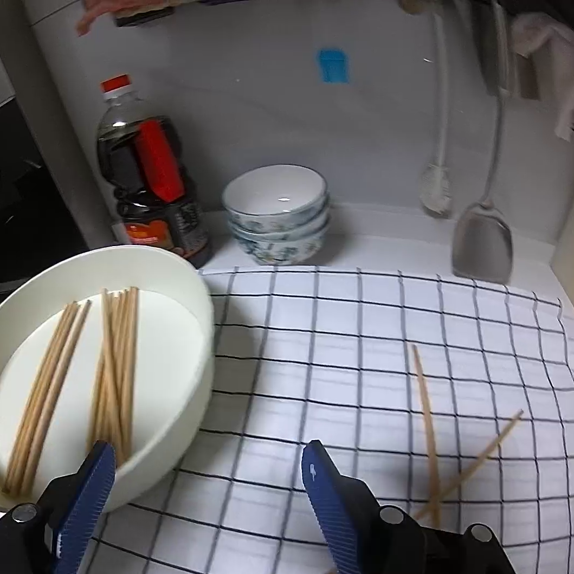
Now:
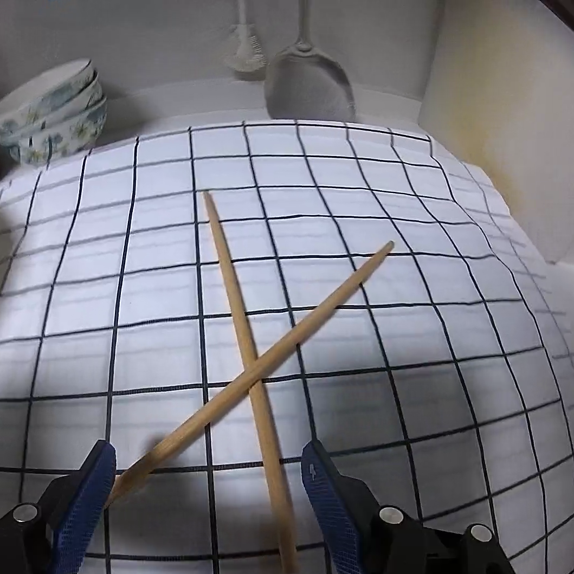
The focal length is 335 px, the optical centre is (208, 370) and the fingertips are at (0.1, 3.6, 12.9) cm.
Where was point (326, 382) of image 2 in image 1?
[469, 507]
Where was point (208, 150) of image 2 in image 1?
[414, 301]
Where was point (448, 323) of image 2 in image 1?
[541, 474]
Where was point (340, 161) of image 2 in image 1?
[499, 326]
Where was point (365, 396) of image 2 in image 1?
[486, 517]
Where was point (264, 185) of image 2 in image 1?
[450, 344]
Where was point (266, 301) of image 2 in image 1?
[447, 448]
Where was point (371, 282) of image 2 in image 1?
[505, 440]
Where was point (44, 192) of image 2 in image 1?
[279, 299]
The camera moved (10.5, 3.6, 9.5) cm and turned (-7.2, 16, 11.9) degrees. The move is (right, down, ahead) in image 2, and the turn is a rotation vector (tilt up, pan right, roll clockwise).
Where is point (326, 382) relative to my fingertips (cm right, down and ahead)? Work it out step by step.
Same point in image 1: (469, 507)
Lens distortion: too large to triangulate
Estimated depth ≈ 15.3 cm
Right of the camera ≈ 5.7 cm
Down from the camera ≈ 0.6 cm
Offset = (right, down, depth) − fingertips = (5.7, 0.6, 15.3) − (0.1, 3.6, 12.9) = (5.6, -3.0, 2.4) cm
Between the fingers? no
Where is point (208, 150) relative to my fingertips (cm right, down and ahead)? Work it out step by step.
Same point in image 1: (414, 301)
Lens distortion: too large to triangulate
Estimated depth ≈ 23.3 cm
Right of the camera ≈ 0.0 cm
Down from the camera ≈ -18.1 cm
Offset = (right, down, depth) − fingertips = (0.0, -18.1, 23.3) − (0.1, 3.6, 12.9) = (-0.1, -21.7, 10.4) cm
Between the fingers? no
